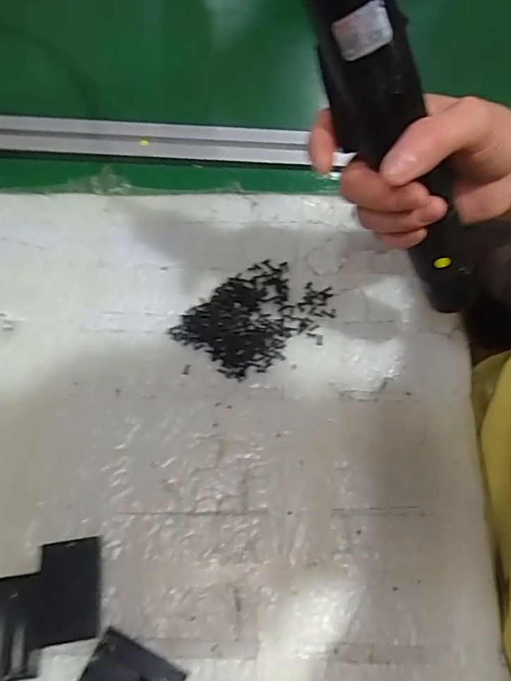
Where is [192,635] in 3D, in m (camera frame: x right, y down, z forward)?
(-0.036, 0.173, 0.313)

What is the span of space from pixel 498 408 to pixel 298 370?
152 mm

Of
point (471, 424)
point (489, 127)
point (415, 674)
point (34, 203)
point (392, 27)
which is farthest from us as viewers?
point (34, 203)

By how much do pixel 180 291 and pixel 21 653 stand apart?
247mm

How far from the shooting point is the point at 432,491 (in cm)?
33.1

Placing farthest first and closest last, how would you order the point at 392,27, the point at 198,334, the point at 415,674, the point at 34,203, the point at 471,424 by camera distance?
the point at 34,203
the point at 198,334
the point at 471,424
the point at 415,674
the point at 392,27

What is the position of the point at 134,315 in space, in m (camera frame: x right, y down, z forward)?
(-0.089, -0.020, 0.401)

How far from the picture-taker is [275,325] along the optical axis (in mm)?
388

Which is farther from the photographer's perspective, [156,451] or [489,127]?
[156,451]

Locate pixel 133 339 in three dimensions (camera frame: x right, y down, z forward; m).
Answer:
(-0.089, -0.001, 0.394)

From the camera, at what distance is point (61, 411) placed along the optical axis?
376 millimetres

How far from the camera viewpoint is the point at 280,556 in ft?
1.07

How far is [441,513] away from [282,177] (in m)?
0.30

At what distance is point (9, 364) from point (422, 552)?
1.029 ft

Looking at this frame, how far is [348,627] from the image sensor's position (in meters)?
0.31

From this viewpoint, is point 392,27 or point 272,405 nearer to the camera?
point 392,27

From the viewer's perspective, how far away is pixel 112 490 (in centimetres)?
35.1

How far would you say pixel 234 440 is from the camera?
358 mm

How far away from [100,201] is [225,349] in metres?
0.18

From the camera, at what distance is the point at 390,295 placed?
388mm

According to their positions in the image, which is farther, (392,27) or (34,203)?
(34,203)

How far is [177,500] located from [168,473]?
0.062ft

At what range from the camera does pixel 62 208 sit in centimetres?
44.8
